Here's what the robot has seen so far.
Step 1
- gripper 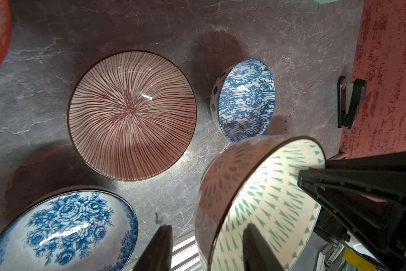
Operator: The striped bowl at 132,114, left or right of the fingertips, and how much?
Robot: 0.084 metres left.
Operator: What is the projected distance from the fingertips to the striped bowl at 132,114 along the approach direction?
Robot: About 0.138 metres.
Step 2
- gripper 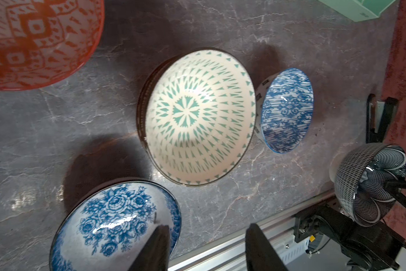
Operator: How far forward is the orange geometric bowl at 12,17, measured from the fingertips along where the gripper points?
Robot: About 0.115 metres.
